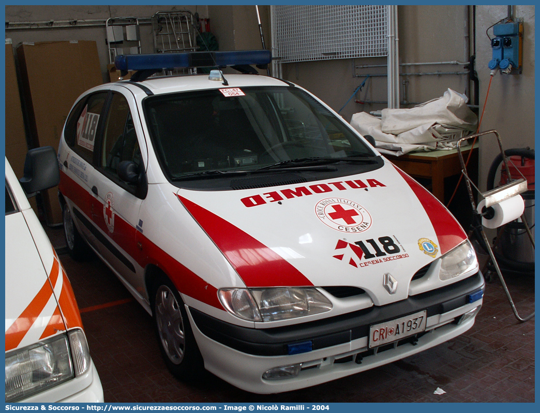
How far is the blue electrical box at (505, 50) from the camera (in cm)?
389.3
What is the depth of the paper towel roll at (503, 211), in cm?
327.3
